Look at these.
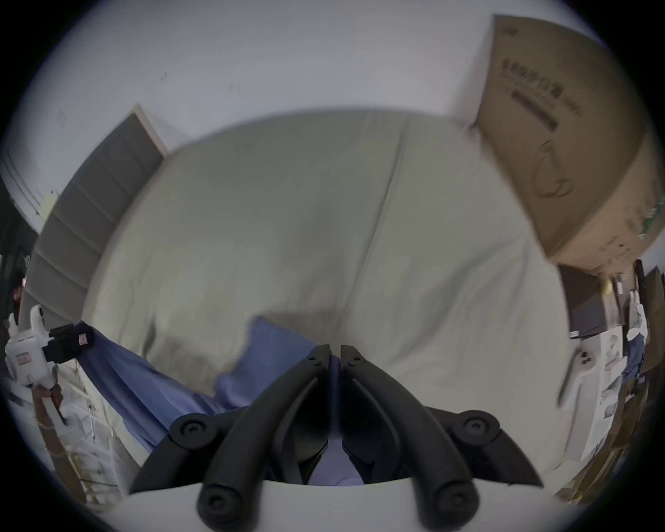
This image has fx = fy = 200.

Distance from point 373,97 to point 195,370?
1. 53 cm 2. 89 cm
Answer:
2. 89 cm
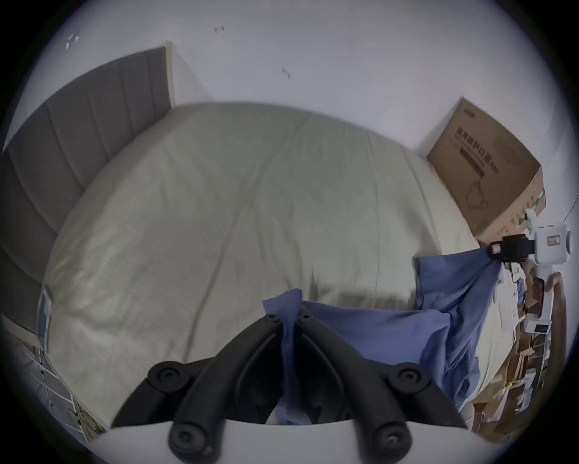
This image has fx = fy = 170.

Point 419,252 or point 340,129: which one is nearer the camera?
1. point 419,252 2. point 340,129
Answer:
1. point 419,252
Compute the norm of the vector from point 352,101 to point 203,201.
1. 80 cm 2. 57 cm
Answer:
1. 80 cm
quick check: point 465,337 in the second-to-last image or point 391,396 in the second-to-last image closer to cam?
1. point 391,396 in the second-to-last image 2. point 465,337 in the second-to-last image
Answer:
1. point 391,396 in the second-to-last image
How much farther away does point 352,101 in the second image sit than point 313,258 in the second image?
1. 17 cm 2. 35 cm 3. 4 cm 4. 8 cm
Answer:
2. 35 cm
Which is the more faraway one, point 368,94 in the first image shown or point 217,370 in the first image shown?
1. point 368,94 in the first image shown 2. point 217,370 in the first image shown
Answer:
1. point 368,94 in the first image shown
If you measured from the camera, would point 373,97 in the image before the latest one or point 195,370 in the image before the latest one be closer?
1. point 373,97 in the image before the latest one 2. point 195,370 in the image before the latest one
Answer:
2. point 195,370 in the image before the latest one
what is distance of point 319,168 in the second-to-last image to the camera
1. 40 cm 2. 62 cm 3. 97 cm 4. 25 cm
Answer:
1. 40 cm
